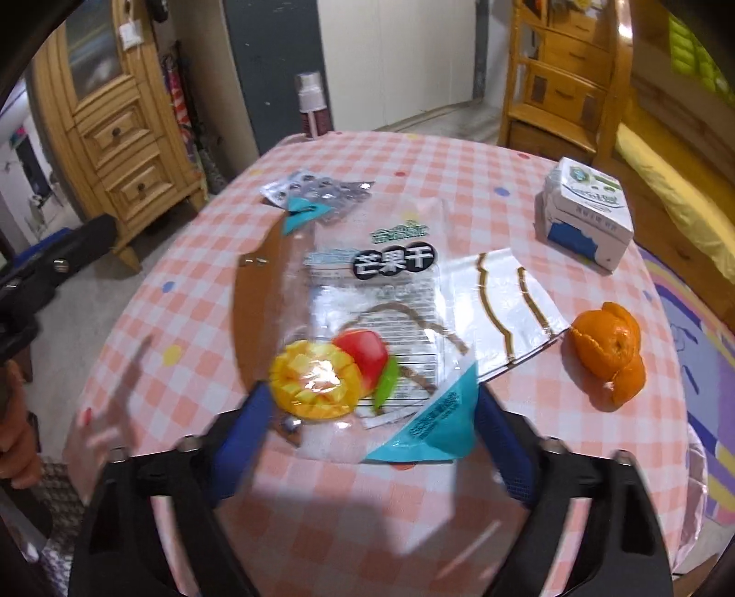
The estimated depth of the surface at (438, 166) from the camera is 24.7 cm.
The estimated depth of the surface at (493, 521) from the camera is 8.5 cm.
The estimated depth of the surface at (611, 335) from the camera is 10.2 cm.
